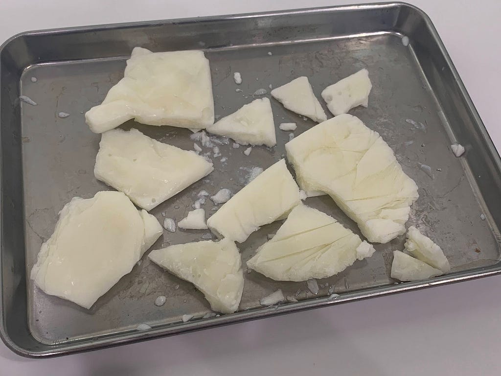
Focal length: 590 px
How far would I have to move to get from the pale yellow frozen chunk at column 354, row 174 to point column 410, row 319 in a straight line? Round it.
~13 centimeters

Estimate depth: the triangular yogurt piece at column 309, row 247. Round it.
~46 centimeters

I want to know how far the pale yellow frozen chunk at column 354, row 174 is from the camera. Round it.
~49 centimeters

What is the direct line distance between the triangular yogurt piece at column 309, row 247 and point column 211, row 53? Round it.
~23 centimeters

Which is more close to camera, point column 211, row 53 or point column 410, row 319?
point column 410, row 319

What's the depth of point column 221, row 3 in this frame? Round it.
~63 centimeters

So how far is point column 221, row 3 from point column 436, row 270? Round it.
~36 centimeters

